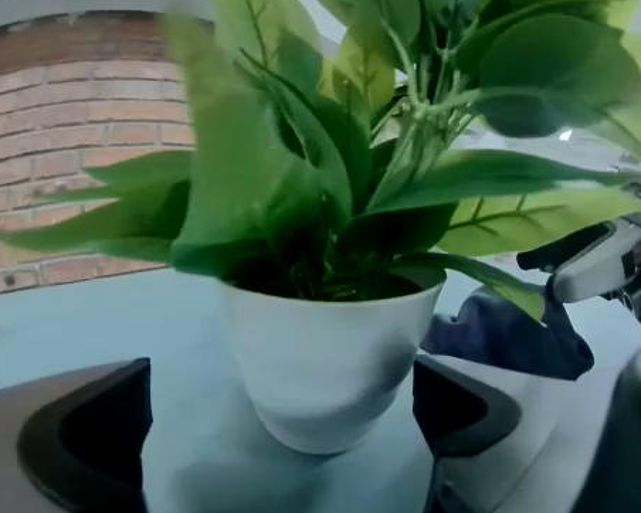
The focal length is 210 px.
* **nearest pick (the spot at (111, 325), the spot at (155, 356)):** The spot at (155, 356)
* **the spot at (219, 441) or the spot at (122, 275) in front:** The spot at (219, 441)
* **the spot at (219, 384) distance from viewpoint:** 14 centimetres
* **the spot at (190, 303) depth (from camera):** 27 centimetres
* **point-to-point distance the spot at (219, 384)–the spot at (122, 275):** 43 centimetres
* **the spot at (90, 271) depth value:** 31 centimetres
